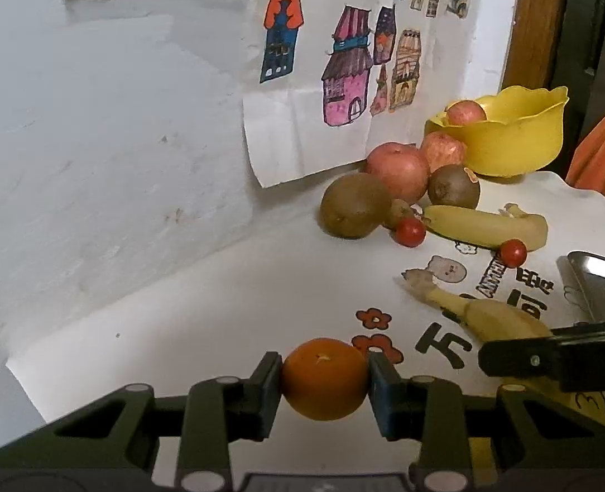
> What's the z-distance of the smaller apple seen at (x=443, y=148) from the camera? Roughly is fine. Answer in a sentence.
In camera coordinates, the smaller apple seen at (x=443, y=148) has a depth of 20 in.
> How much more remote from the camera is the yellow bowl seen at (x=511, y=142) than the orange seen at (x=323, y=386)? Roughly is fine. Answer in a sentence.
In this image, the yellow bowl seen at (x=511, y=142) is behind the orange seen at (x=323, y=386) by roughly 14 in.
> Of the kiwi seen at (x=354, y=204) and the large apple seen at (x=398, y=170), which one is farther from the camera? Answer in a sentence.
Between the large apple seen at (x=398, y=170) and the kiwi seen at (x=354, y=204), the one lying at greater depth is the large apple.
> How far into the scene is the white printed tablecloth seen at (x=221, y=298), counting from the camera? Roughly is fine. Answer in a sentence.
The white printed tablecloth seen at (x=221, y=298) appears at a camera distance of 10 in.
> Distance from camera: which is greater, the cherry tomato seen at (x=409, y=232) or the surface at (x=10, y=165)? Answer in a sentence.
Between the cherry tomato seen at (x=409, y=232) and the surface at (x=10, y=165), the greater distance from the camera belongs to the cherry tomato seen at (x=409, y=232).
